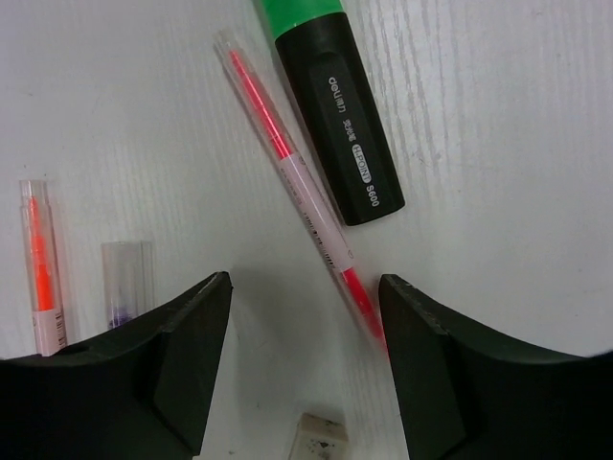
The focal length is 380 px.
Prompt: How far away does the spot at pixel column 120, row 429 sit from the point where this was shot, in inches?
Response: around 3 in

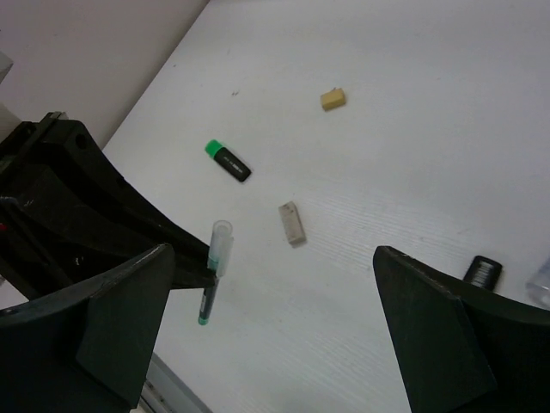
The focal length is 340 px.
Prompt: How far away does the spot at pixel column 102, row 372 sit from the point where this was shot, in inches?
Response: around 4 in

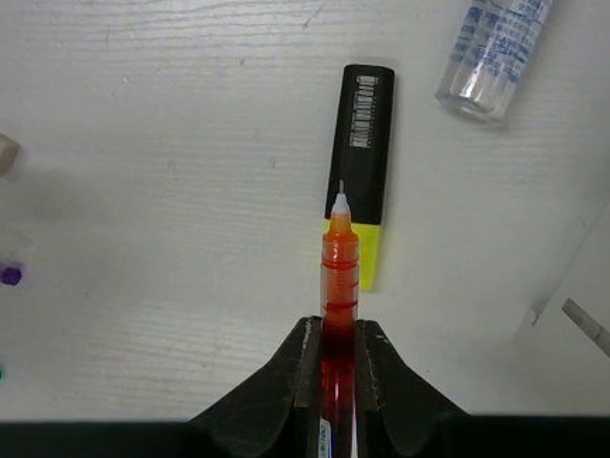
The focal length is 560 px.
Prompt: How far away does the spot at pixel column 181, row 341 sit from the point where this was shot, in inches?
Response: around 12 in

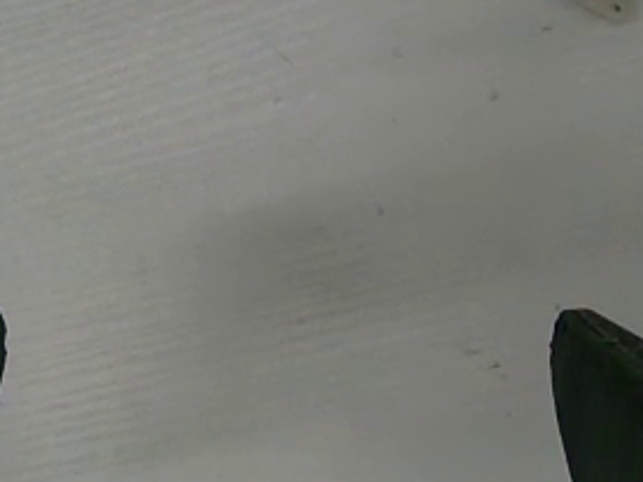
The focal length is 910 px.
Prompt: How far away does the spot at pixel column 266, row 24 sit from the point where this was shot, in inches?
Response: around 8 in

